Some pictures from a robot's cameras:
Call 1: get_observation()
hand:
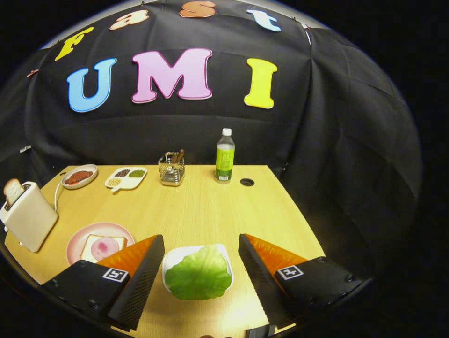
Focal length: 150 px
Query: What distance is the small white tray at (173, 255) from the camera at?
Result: 26.6 cm
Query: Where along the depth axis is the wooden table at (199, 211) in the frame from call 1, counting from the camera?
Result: 42.6 cm
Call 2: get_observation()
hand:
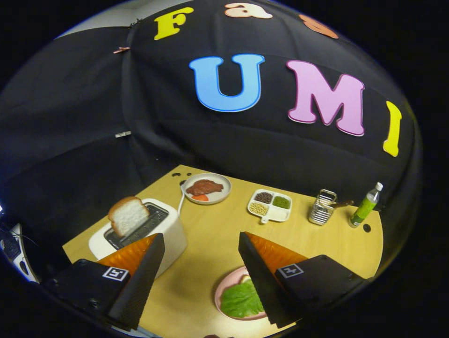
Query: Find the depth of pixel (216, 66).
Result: 54.2 cm
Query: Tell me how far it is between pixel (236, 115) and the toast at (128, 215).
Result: 60.3 cm
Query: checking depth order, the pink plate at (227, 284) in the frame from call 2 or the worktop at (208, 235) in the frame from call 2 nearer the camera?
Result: the pink plate
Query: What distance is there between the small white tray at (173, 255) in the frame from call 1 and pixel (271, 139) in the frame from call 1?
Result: 77.3 cm
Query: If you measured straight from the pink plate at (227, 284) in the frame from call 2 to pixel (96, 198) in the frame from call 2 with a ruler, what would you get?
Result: 90.1 cm
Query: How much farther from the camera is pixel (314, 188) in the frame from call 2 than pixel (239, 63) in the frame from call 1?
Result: 10.0 cm
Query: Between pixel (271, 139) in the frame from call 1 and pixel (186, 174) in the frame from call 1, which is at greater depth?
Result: pixel (271, 139) in the frame from call 1
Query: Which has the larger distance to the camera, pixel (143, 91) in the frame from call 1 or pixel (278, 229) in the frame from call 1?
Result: pixel (143, 91) in the frame from call 1
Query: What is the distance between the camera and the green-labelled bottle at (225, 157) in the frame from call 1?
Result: 52.2 cm
